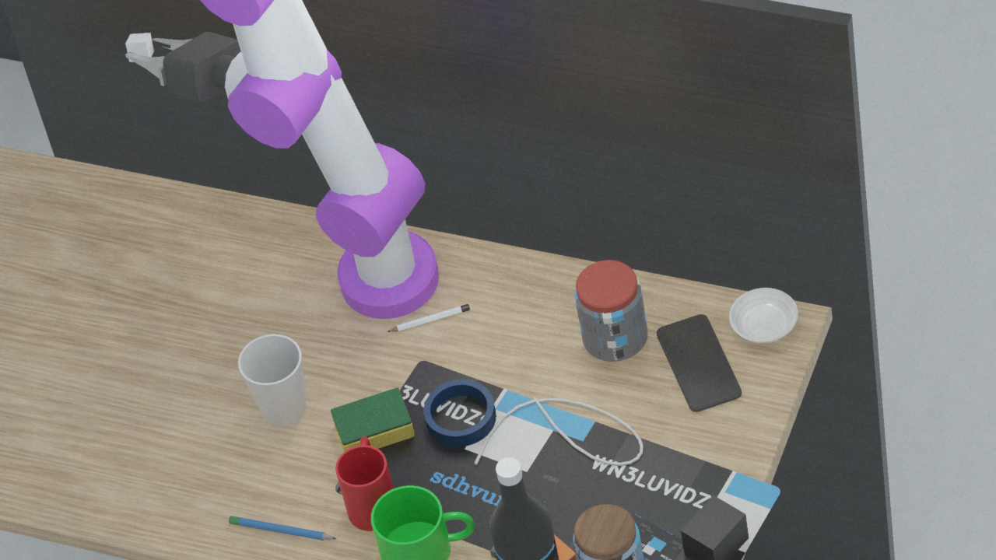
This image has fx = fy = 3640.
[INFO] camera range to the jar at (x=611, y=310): 4.8 m.
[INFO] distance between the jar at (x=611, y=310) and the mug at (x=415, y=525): 0.4 m.
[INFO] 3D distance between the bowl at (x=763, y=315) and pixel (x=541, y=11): 0.5 m.
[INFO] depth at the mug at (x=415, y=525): 4.7 m.
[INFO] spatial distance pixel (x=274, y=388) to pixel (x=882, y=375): 1.4 m.
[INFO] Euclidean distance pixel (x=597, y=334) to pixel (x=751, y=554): 0.9 m.
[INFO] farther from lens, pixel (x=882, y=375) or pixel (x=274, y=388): Pixel (x=882, y=375).
